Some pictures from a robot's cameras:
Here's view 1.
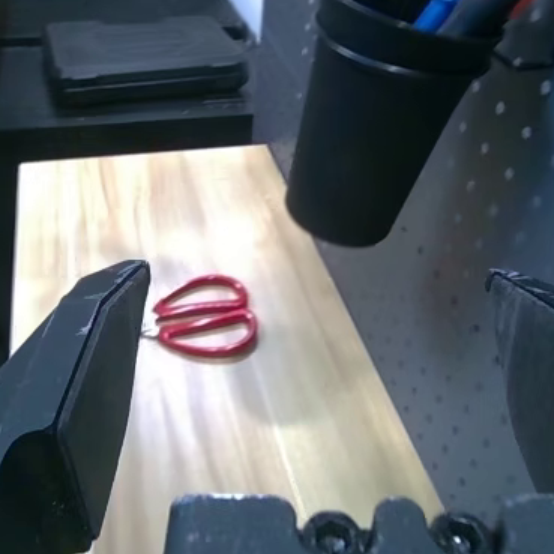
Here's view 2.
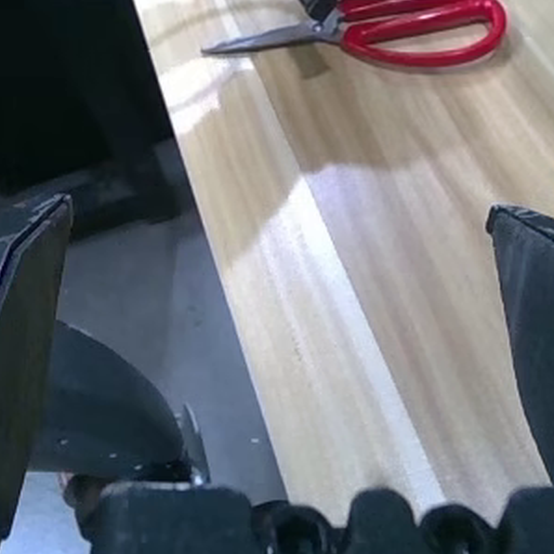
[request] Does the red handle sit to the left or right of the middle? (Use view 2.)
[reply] right
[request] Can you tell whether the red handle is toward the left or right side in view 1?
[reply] left
